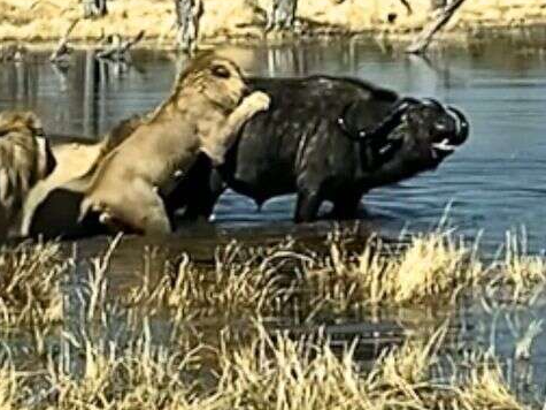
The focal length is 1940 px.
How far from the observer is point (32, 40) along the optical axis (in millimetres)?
57249

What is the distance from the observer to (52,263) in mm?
13627

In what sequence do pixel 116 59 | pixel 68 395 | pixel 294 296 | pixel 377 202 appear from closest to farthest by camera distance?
1. pixel 68 395
2. pixel 294 296
3. pixel 377 202
4. pixel 116 59

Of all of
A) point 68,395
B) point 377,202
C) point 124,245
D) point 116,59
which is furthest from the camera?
point 116,59

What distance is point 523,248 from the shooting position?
14.2m

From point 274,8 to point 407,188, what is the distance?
42774mm

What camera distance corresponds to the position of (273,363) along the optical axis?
395 inches

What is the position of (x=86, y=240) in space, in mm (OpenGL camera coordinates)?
(-1431, -271, -14900)

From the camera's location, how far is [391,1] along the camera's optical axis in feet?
244

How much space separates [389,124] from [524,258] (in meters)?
3.70

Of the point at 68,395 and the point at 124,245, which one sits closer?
the point at 68,395

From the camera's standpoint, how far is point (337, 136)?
55.0 feet

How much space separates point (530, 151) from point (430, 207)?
4.84 m

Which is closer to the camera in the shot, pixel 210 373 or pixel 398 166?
pixel 210 373

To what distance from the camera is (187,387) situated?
920 centimetres

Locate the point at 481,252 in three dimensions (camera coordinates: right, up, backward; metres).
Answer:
(1.52, -0.35, -14.41)

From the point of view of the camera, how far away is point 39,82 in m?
37.5

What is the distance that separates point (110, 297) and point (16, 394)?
150 inches

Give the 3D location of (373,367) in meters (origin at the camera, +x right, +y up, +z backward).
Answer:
(0.50, -0.82, -9.84)

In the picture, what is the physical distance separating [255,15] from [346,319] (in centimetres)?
5279

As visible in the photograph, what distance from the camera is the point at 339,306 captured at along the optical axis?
39.3 ft

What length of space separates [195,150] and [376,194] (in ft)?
10.6

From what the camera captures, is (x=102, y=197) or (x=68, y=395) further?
(x=102, y=197)
